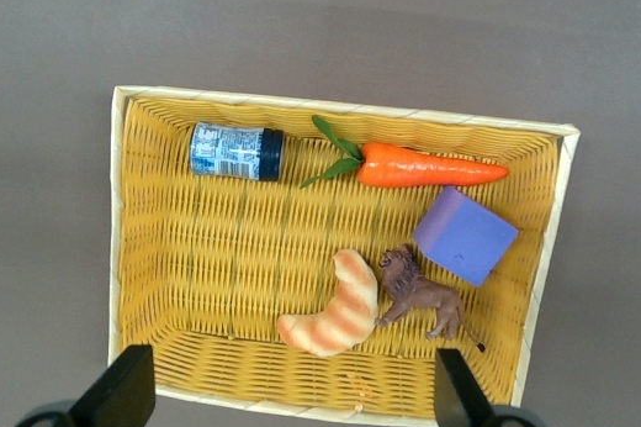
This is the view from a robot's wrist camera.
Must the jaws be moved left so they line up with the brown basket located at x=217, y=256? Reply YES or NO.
YES

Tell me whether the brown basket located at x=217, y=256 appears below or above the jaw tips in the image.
Above

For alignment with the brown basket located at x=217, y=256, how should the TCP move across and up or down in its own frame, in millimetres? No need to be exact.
100 mm to the left, 48 mm down

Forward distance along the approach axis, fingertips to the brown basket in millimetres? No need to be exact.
Approx. 313 mm

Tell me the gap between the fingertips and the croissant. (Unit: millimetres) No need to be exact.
Approx. 311 mm

